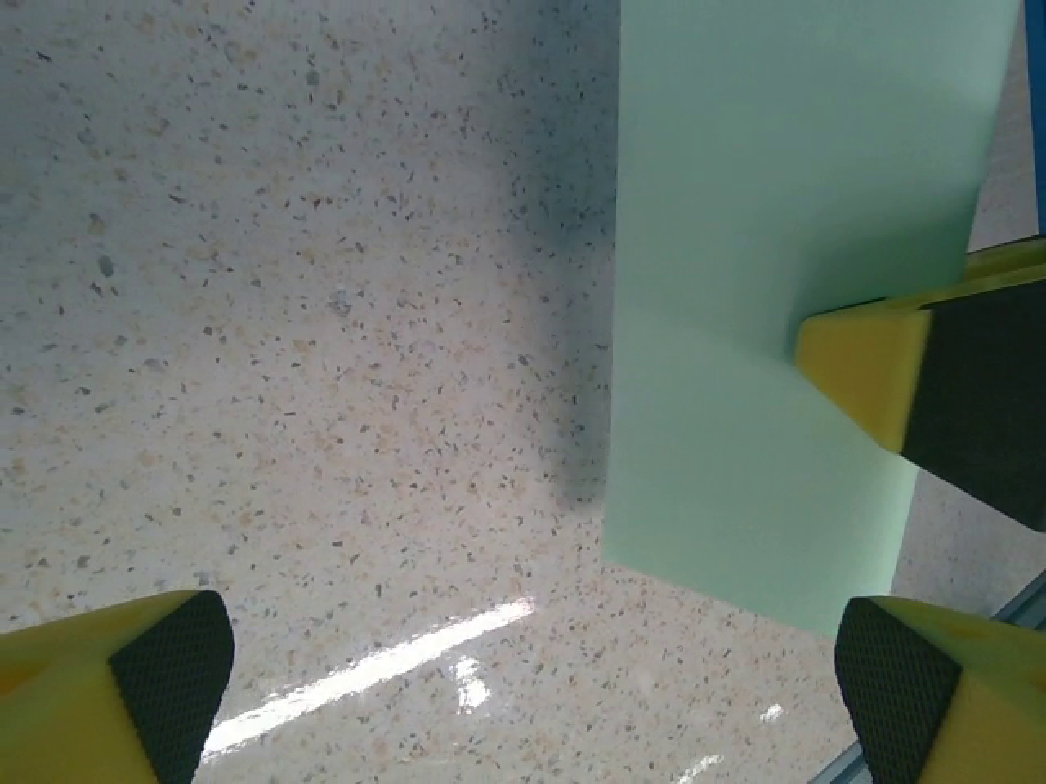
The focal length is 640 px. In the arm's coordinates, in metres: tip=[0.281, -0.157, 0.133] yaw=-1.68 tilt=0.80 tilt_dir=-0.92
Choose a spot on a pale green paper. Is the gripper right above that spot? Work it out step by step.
Pale green paper: at (804, 142)
Where the gripper would land: (291, 517)
Offset right in the picture ≈ 0.094 m
Offset up in the picture ≈ 0.101 m
Picture right, in the arm's axes = (cos(yaw), sin(yaw)) = (cos(-1.68), sin(-1.68)) = (-0.109, -0.994)
Picture up, in the arm's axes = (-sin(yaw), cos(yaw)) = (0.994, -0.109)
Move = offset right · picture right + offset up · picture up = 0.094 · (-0.109, -0.994) + 0.101 · (0.994, -0.109) = (0.090, -0.104) m
New position = tip + move = (0.281, -0.157) + (0.090, -0.104) = (0.371, -0.261) m
Distance to move = √(0.090² + (-0.104)²) = 0.138 m
Lined up (within 0.02 m)? 0.138 ≥ 0.02, so no
